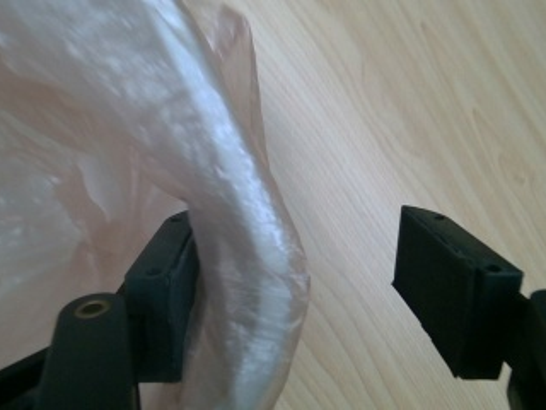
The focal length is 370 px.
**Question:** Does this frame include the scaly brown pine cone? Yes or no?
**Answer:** No.

